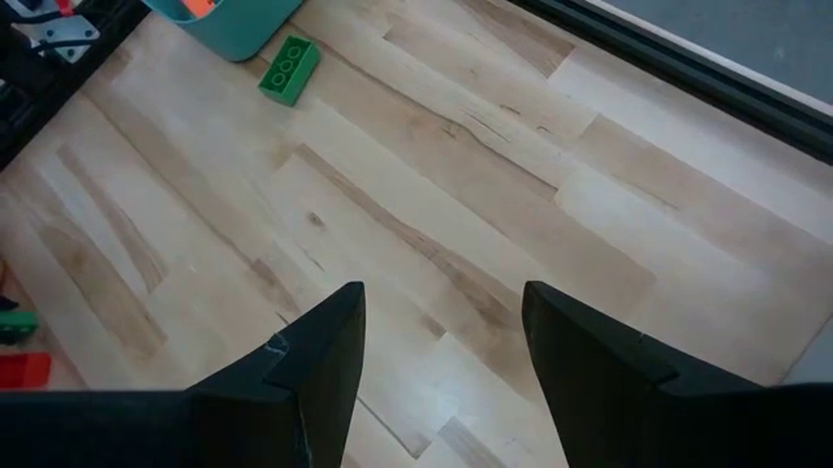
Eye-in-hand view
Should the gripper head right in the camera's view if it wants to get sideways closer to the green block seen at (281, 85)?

No

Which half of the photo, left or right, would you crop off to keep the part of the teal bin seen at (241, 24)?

Right

